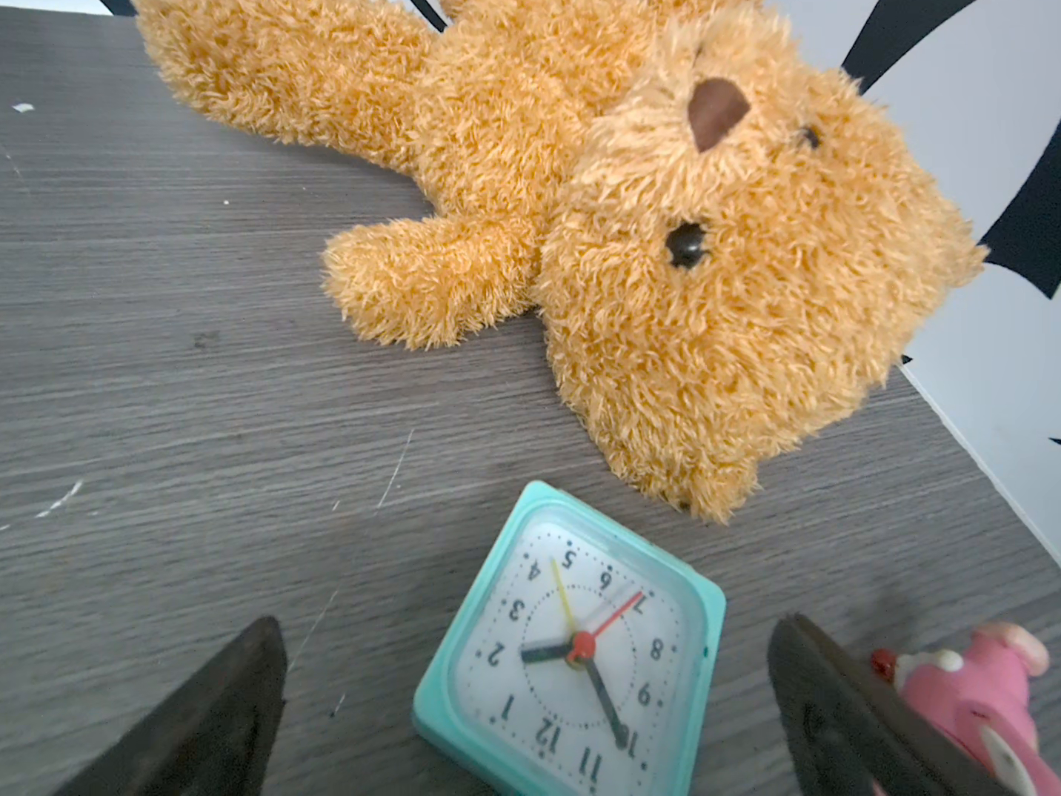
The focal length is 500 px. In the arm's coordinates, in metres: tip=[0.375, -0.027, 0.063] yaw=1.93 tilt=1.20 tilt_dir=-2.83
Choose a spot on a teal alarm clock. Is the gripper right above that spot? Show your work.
Teal alarm clock: pixel (567, 647)
Spot straight below the gripper: (528, 669)
Gap right in the image ≈ 0.009 m
Gap up in the image ≈ 0.005 m
Image right, in the arm's axes = (cos(yaw), sin(yaw)) = (cos(1.93), sin(1.93)) = (-0.352, 0.936)
Image up, in the arm's axes = (-sin(yaw), cos(yaw)) = (-0.936, -0.352)
Move = gap right × image right + gap up × image up = 0.009 × (-0.352, 0.936) + 0.005 × (-0.936, -0.352) = (-0.008, 0.007) m
Goal = tip + move = (0.375, -0.027) + (-0.008, 0.007) = (0.367, -0.020) m
Distance to move = √((-0.008)² + 0.007²) = 0.011 m
Lined up (within 0.02 m)? 0.011 < 0.02, so yes
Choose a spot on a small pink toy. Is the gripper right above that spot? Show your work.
Small pink toy: pixel (969, 694)
Spot straight below the gripper: (528, 669)
Gap right in the image ≈ 0.117 m
Gap up in the image ≈ 0.001 m
Image right, in the arm's axes = (cos(yaw), sin(yaw)) = (cos(1.93), sin(1.93)) = (-0.352, 0.936)
Image up, in the arm's axes = (-sin(yaw), cos(yaw)) = (-0.936, -0.352)
Move = gap right × image right + gap up × image up = 0.117 × (-0.352, 0.936) + 0.001 × (-0.936, -0.352) = (-0.042, 0.109) m
Goal = tip + move = (0.375, -0.027) + (-0.042, 0.109) = (0.333, 0.082) m
Distance to move = √((-0.042)² + 0.109²) = 0.117 m
Lined up (within 0.02 m)? 0.117 ≥ 0.02, so no
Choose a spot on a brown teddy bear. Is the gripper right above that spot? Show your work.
Brown teddy bear: pixel (622, 199)
Spot straight below the gripper: (528, 669)
Gap right in the image ≈ 0.018 m
Gap up in the image ≈ 0.098 m
Image right, in the arm's axes = (cos(yaw), sin(yaw)) = (cos(1.93), sin(1.93)) = (-0.352, 0.936)
Image up, in the arm's axes = (-sin(yaw), cos(yaw)) = (-0.936, -0.352)
Move = gap right × image right + gap up × image up = 0.018 × (-0.352, 0.936) + 0.098 × (-0.936, -0.352) = (-0.098, -0.018) m
Goal = tip + move = (0.375, -0.027) + (-0.098, -0.018) = (0.277, -0.045) m
Distance to move = √((-0.098)² + (-0.018)²) = 0.100 m
Lined up (within 0.02 m)? 0.100 ≥ 0.02, so no
